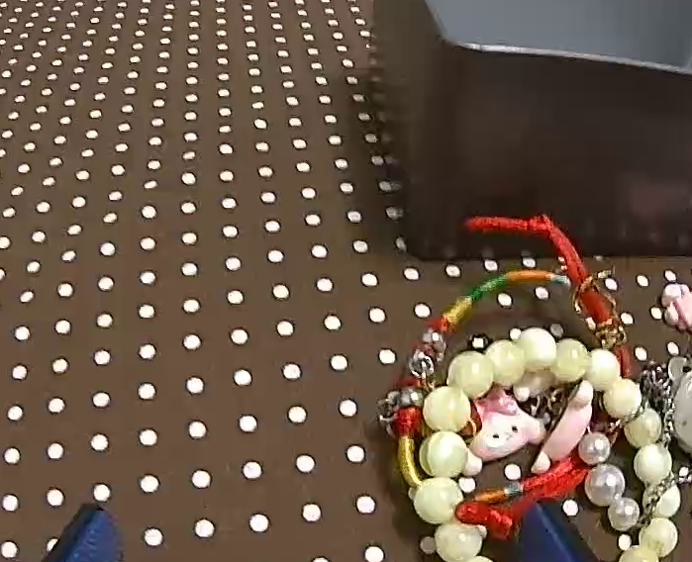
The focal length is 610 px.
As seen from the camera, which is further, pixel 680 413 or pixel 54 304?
pixel 54 304

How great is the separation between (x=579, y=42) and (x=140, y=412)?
0.204 metres

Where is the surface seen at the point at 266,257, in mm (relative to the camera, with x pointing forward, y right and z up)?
(166, -21, 7)

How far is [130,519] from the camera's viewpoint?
0.119 m

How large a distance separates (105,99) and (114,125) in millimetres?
19

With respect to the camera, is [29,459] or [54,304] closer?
[29,459]

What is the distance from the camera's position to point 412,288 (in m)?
0.162

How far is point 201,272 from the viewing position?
16.1 cm

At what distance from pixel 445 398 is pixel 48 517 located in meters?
0.091

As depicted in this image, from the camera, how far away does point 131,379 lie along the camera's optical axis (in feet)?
0.460

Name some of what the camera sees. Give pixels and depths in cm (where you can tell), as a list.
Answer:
- pale green bead bracelet [524, 450]
- polka-dot table [116, 290]: 15.6 cm
- dark open box [601, 132]: 13.6 cm

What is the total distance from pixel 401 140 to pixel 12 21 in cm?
22.5

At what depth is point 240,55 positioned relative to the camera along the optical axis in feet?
0.755

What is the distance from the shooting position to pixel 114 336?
147mm

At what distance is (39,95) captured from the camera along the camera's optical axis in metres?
0.213

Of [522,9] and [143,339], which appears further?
[522,9]

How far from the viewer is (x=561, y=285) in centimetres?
16.6

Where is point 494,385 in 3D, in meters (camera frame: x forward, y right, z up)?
(0.126, 0.032, -0.022)
